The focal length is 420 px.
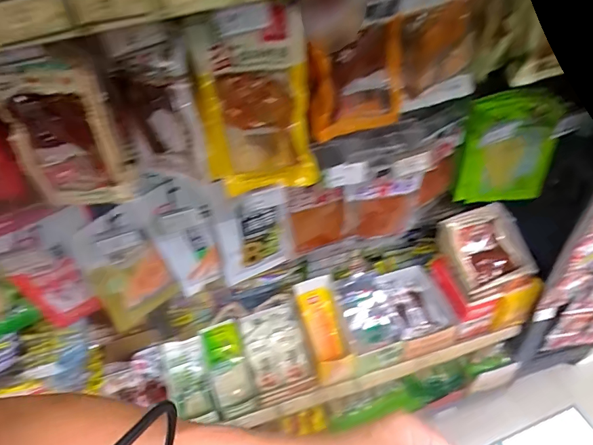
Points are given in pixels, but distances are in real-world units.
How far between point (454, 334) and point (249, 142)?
2.517ft

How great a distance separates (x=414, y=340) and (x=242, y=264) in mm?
493

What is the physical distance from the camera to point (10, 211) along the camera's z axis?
0.638m

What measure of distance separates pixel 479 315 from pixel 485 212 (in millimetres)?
255

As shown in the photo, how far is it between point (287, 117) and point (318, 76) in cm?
7.8

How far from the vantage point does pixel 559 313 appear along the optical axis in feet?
3.407

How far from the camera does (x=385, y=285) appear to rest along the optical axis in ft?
3.903

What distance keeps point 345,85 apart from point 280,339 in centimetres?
64.7

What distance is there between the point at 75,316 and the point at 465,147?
87.0cm

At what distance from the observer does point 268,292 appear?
1.175 metres

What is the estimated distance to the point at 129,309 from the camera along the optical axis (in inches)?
32.00

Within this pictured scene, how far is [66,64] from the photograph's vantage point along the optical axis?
46.7 centimetres

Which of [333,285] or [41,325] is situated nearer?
[41,325]

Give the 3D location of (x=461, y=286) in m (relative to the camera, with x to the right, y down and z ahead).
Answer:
(0.401, 0.156, 1.026)

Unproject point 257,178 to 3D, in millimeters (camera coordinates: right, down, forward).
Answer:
(-59, -67, 646)

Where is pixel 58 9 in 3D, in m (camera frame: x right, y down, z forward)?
(-0.191, -0.170, 0.337)

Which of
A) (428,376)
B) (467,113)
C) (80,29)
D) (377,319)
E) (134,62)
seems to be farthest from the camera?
(428,376)

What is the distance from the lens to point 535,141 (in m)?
0.868

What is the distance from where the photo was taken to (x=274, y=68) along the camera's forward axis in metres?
0.545

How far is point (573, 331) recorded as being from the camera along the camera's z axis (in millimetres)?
1123

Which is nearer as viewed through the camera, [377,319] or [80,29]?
[80,29]

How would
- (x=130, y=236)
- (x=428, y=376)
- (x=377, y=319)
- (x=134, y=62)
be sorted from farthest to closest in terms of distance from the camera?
1. (x=428, y=376)
2. (x=377, y=319)
3. (x=130, y=236)
4. (x=134, y=62)
